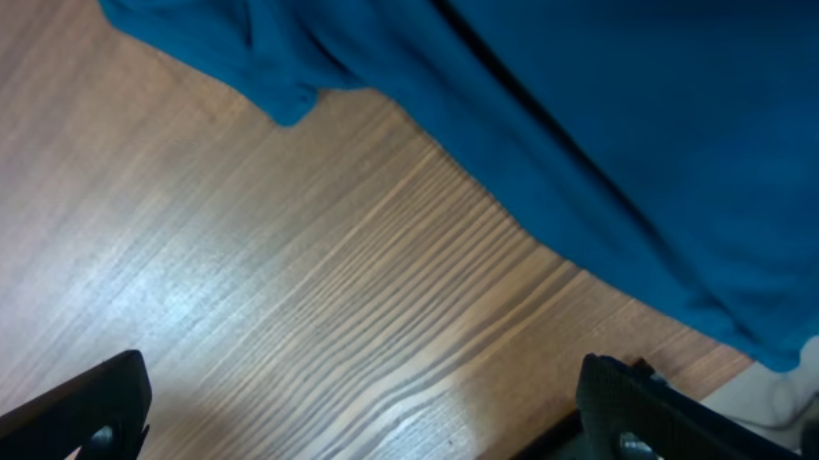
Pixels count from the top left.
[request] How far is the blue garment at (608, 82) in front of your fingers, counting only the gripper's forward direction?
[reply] 20.5 centimetres
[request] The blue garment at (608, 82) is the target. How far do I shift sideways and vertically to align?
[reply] Right by 14.1 centimetres and up by 3.0 centimetres
